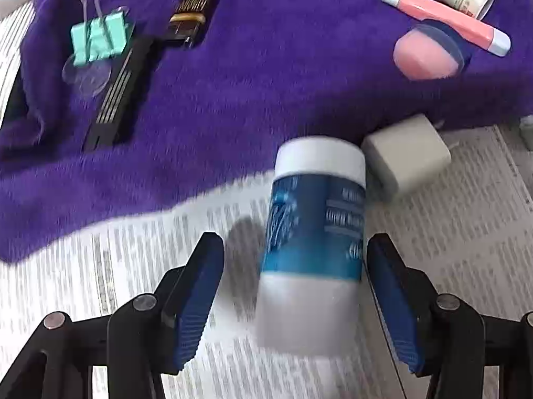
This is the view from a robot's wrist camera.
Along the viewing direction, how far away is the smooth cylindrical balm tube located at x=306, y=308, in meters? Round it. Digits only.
0.09
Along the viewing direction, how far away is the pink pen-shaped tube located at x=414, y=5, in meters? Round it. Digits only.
0.17
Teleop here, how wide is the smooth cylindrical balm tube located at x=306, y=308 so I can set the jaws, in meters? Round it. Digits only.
0.03
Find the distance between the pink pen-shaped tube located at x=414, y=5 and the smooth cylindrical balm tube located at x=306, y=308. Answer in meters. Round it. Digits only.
0.18
